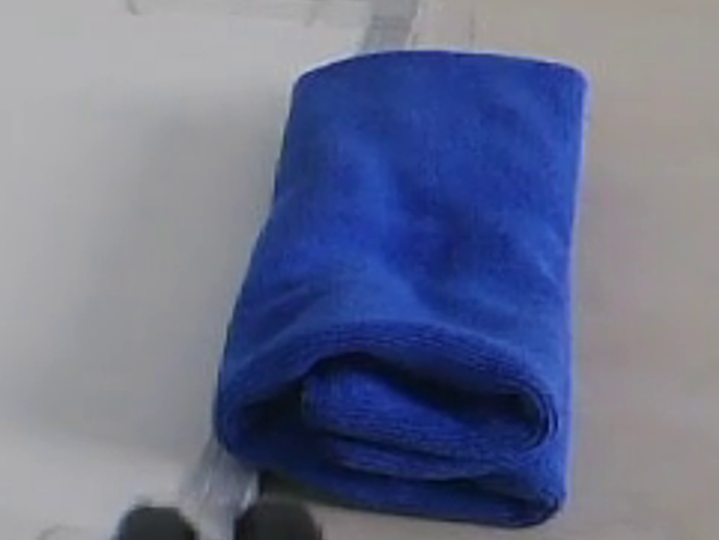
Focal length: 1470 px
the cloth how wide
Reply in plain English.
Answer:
Just about 7.9 cm.
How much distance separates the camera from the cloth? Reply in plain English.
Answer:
Somewhere near 36.4 cm.
